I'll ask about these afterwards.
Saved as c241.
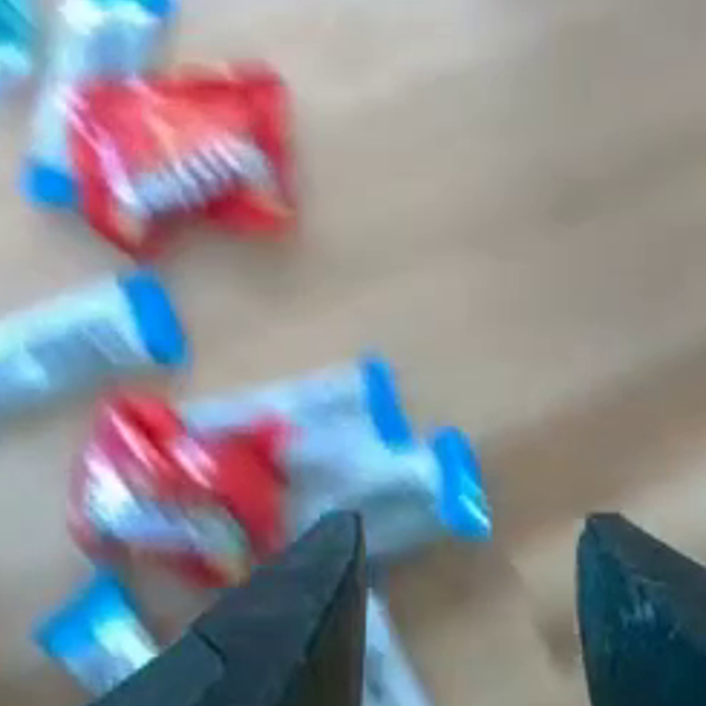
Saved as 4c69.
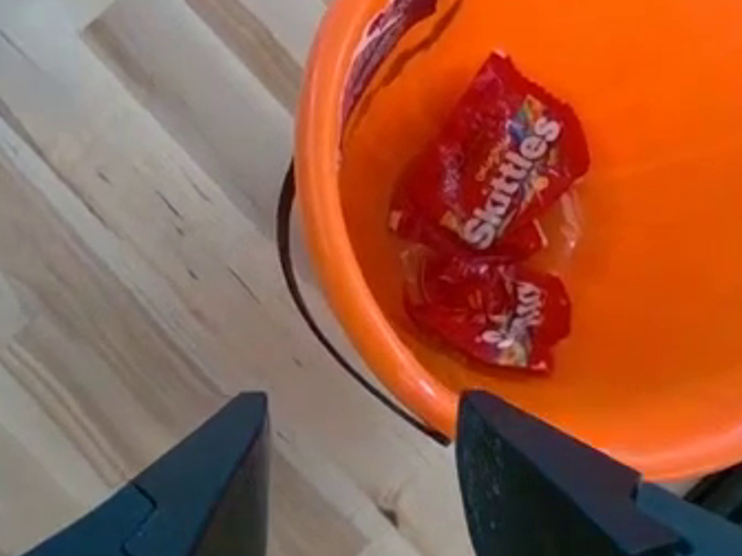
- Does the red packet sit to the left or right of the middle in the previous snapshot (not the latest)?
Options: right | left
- left
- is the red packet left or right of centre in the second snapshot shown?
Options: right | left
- right
